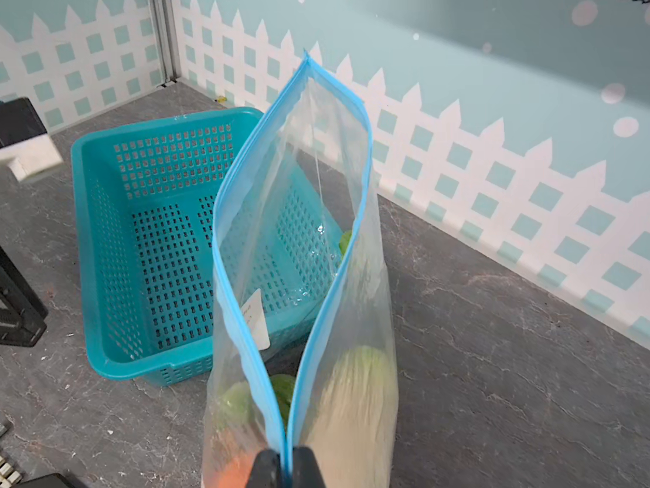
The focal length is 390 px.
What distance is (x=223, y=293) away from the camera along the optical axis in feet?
0.366

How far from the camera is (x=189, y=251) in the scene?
523mm

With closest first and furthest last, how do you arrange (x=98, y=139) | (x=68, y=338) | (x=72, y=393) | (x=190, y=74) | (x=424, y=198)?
1. (x=72, y=393)
2. (x=68, y=338)
3. (x=98, y=139)
4. (x=424, y=198)
5. (x=190, y=74)

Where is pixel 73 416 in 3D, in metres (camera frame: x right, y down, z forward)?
(-0.253, 0.162, 0.367)

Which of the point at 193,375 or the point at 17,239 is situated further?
the point at 17,239

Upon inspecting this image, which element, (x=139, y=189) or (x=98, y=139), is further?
(x=139, y=189)

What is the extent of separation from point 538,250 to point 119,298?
551 millimetres

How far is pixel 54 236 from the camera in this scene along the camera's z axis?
1.683ft

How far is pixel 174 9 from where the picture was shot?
79.8cm

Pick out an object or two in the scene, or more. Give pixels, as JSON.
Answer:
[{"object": "light-blue zipper", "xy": [295, 403]}]

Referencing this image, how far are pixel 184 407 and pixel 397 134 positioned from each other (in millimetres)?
472

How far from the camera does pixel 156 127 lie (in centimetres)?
53.0

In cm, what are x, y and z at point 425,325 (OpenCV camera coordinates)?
(12.0, 9.4, 49.6)

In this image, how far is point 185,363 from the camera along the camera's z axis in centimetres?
31.5

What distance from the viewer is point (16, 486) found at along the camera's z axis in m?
0.311

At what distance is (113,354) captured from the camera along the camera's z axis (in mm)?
324

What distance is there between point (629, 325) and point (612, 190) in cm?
18.4

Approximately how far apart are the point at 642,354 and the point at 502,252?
195 millimetres
